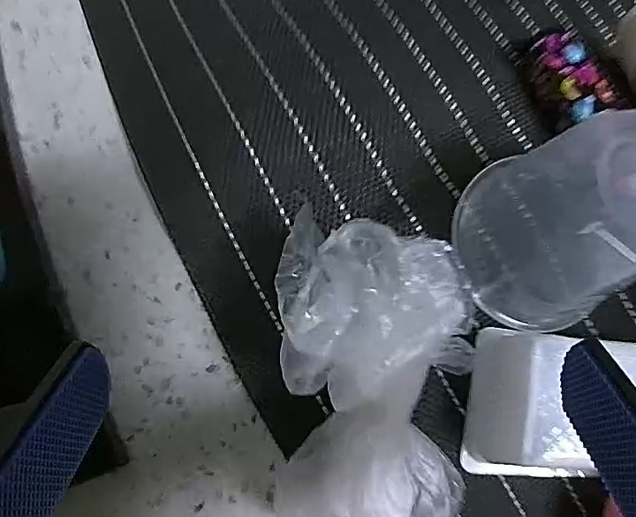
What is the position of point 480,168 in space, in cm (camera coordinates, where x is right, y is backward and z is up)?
(6.3, -20.4, 3.4)

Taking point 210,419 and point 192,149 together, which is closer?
point 210,419

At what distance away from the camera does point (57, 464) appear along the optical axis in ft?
0.278

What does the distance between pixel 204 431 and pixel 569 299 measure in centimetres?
12.6

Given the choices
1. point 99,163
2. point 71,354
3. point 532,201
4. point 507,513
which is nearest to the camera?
point 71,354

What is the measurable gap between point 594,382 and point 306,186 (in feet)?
0.427

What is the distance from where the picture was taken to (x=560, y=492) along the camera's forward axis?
0.568 ft

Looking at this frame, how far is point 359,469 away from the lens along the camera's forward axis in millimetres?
147

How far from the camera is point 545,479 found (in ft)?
0.572

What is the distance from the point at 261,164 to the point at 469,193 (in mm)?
78

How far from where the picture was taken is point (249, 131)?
0.669ft

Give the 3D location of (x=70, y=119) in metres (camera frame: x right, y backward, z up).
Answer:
(-0.103, -0.203, 0.055)

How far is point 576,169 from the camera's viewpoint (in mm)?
129

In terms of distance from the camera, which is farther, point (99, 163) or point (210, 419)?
point (99, 163)

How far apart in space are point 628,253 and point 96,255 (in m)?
0.174

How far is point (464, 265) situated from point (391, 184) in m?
0.041

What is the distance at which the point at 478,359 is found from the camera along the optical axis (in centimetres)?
17.8

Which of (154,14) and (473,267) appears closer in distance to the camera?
(473,267)

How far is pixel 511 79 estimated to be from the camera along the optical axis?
0.704 ft

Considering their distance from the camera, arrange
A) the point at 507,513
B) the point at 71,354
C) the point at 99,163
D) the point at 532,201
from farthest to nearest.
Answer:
the point at 99,163 → the point at 507,513 → the point at 532,201 → the point at 71,354

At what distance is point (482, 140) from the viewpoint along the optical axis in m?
0.207

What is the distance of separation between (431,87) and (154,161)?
0.377 ft

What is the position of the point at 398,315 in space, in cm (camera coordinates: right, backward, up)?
(2.1, -13.9, -1.5)
